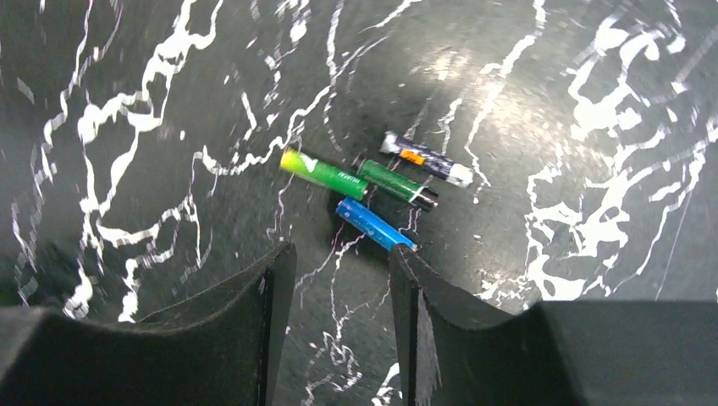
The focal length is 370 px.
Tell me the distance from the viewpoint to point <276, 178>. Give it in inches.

About 7.4 in from the camera.

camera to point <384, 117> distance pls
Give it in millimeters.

170 mm.

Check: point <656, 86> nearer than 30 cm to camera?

Yes.

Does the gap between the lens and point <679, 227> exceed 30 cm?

No.

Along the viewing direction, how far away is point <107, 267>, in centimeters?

Estimated at 22.6 cm.

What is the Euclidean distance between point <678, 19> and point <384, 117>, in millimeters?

My estimate is 119 mm.

